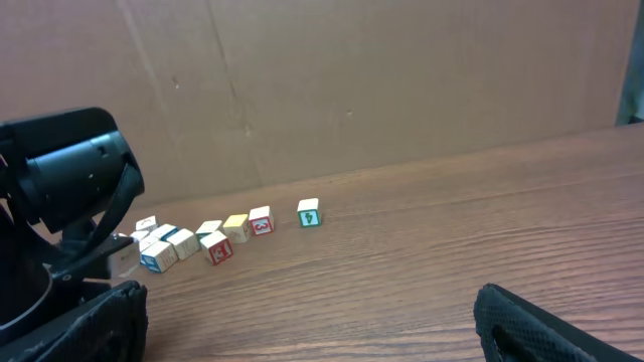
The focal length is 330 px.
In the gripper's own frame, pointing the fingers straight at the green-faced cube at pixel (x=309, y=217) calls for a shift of 0.017 m left and 0.177 m down.
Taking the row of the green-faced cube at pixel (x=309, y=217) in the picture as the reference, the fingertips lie below it.
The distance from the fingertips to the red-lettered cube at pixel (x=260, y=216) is 0.394 m.
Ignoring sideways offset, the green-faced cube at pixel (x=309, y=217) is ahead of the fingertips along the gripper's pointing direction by 0.339 m.
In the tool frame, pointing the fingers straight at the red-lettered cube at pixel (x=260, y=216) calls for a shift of 0.089 m left and 0.177 m down.
